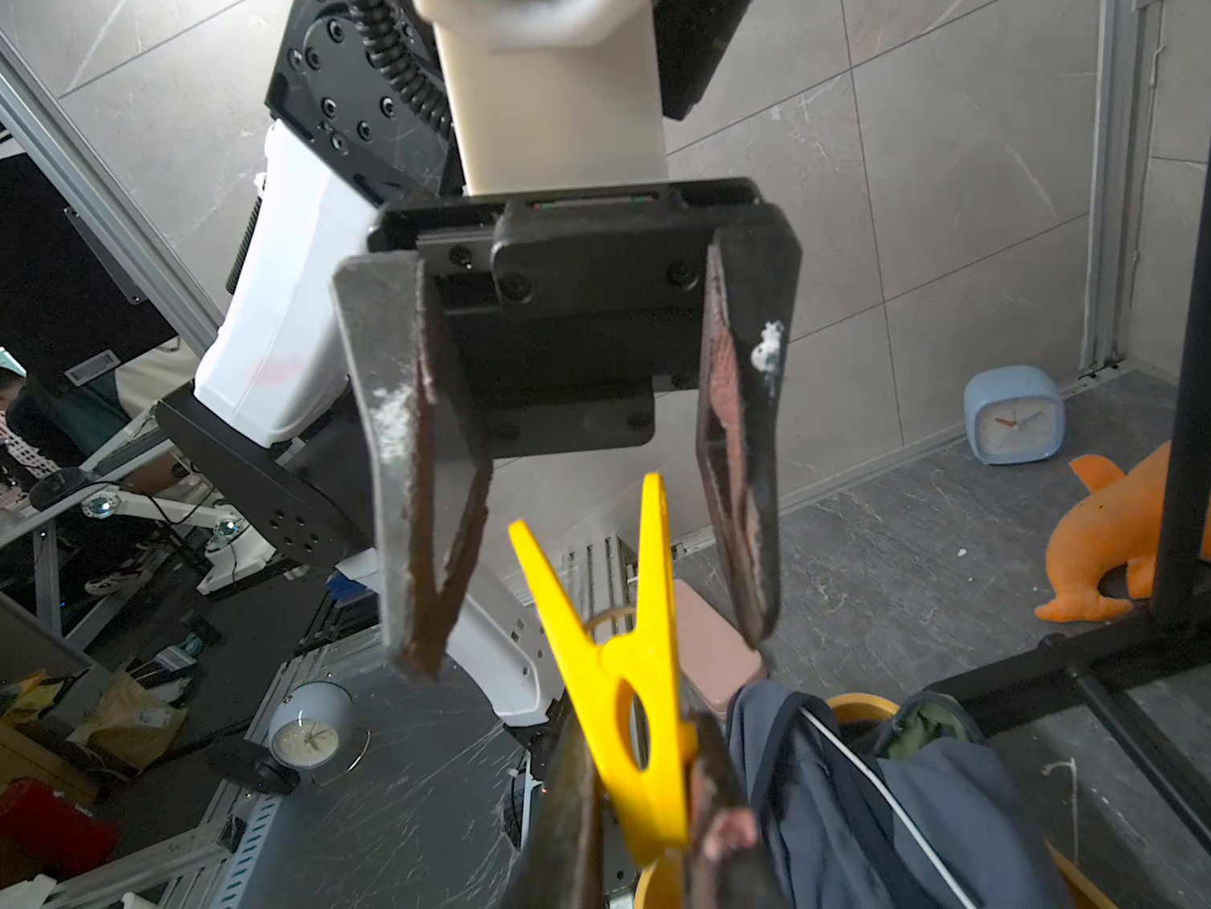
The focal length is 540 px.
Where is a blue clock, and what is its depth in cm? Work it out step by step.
Location: (1013, 406)
Edges: (1008, 367), (1020, 463)
Apparent size = sqrt((1020 - 1008)^2 + (463 - 367)^2) = 97 px
True size ≈ 10.4 cm
Depth = focal length * true size / apparent size = 540 * 10.4 / 97 = 57.9 cm
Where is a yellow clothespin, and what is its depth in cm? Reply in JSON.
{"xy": [624, 666], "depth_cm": 8.7}
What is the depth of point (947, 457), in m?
0.676
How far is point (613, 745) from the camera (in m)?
0.080
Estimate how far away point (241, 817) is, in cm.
65.0
